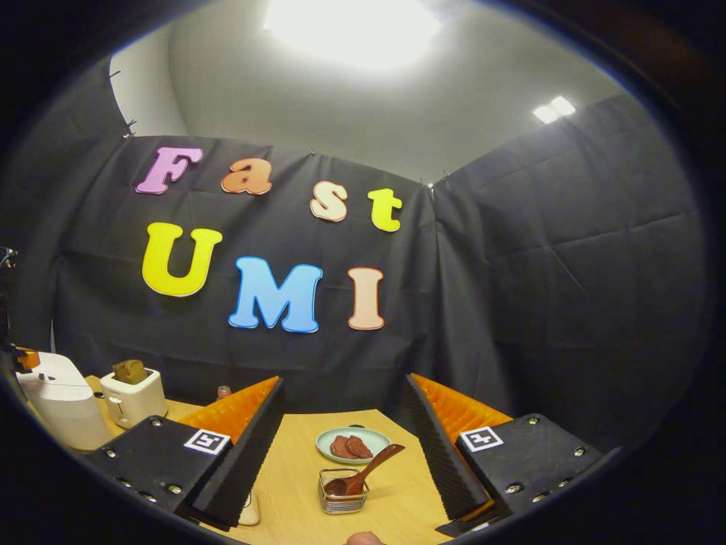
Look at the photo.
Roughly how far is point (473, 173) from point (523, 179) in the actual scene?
346 millimetres.
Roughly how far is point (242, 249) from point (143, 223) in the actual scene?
482 millimetres.
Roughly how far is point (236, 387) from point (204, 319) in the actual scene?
320 millimetres.
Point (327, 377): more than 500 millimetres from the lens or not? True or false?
True.
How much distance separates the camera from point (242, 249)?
873 millimetres.
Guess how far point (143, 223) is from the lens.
661 millimetres.
